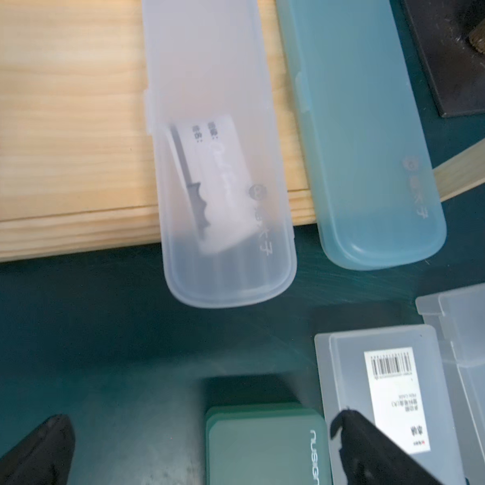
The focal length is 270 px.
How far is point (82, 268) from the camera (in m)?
0.17
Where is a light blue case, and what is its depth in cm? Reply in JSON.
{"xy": [374, 190], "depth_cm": 16.1}
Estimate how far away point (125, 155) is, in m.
0.17
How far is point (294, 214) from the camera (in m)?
0.17
